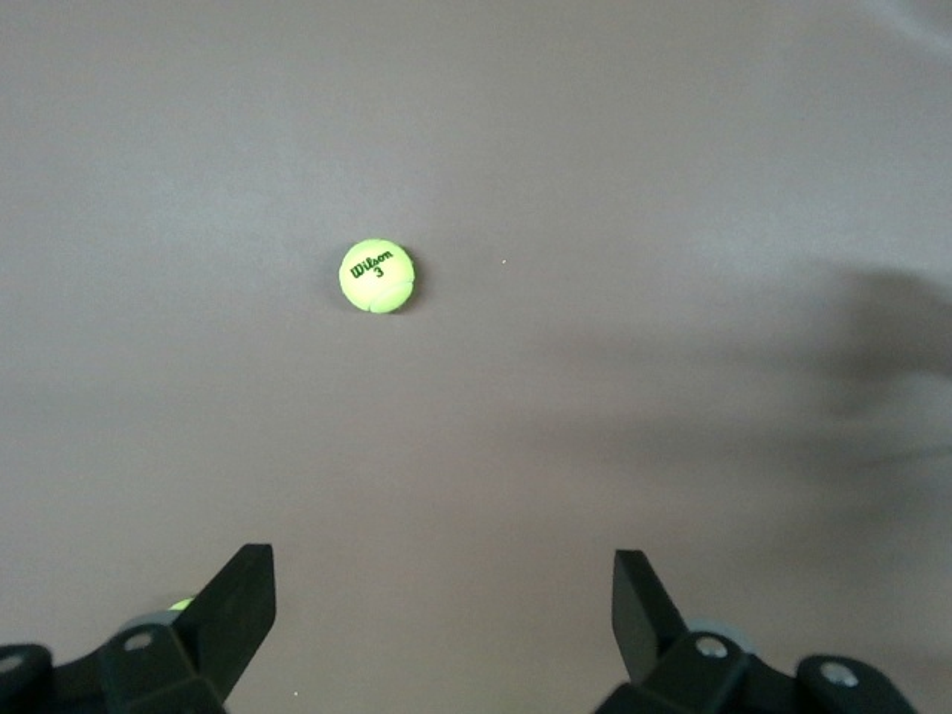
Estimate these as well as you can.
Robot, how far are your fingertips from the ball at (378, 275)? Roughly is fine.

The gap between the jaw tips and the ball at (378, 275) is about 39 cm.

